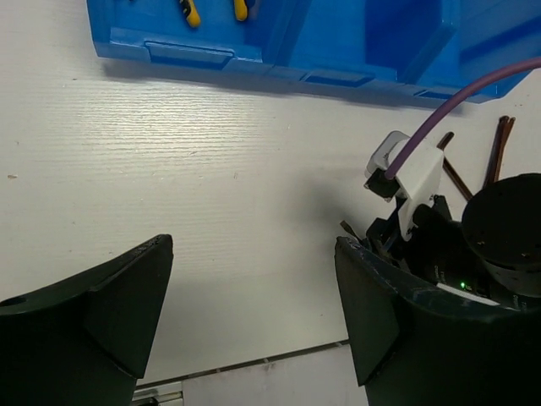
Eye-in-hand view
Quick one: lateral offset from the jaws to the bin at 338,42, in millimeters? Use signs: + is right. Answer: 90
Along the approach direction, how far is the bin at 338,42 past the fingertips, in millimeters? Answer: 311
